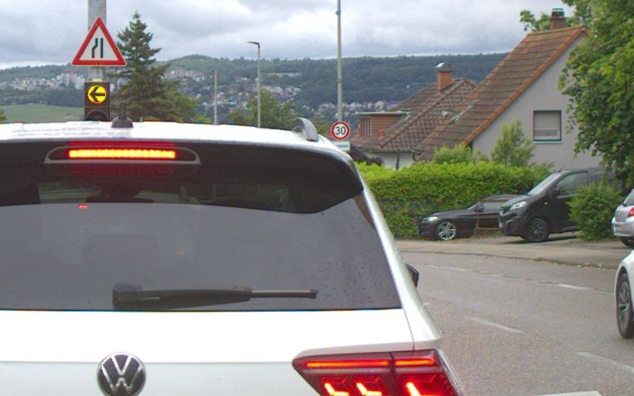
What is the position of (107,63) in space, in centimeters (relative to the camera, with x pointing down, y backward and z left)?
(-199, -3535, 311)

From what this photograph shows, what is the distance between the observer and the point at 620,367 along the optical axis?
19.9 m

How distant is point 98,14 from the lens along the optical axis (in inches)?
1386

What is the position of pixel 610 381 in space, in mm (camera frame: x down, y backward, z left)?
(1403, -18446, -2245)

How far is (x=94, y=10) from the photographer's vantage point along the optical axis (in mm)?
35438

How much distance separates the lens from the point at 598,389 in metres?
17.6

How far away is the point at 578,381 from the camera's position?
1837cm

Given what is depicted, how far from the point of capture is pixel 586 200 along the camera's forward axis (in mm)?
61905

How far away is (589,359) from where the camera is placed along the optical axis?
20960mm

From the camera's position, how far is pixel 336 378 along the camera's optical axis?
214 inches

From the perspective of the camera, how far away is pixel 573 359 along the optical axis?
67.9 feet

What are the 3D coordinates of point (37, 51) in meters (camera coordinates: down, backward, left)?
(-2.16, -35.25, 4.15)
